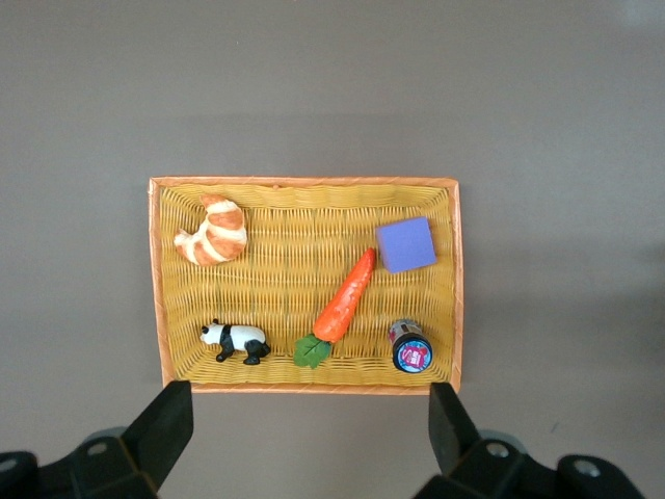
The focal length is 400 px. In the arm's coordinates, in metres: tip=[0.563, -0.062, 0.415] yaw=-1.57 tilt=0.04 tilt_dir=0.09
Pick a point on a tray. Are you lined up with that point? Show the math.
Tray: at (156, 281)
Spot straight below the gripper: (330, 282)
Gap right in the image ≈ -0.222 m
Gap up in the image ≈ 0.012 m
Image right, in the arm's axes = (cos(yaw), sin(yaw)) = (cos(-1.57), sin(-1.57)) = (0.001, -1.000)
Image up, in the arm's axes = (-sin(yaw), cos(yaw)) = (1.000, 0.001)
Move = gap right × image right + gap up × image up = -0.222 × (0.001, -1.000) + 0.012 × (1.000, 0.001) = (0.012, 0.222) m
New position = tip + move = (0.563, -0.062) + (0.012, 0.222) = (0.575, 0.160) m
Distance to move = √(0.012² + 0.222²) = 0.222 m
Lined up (within 0.02 m)? 0.222 ≥ 0.02, so no
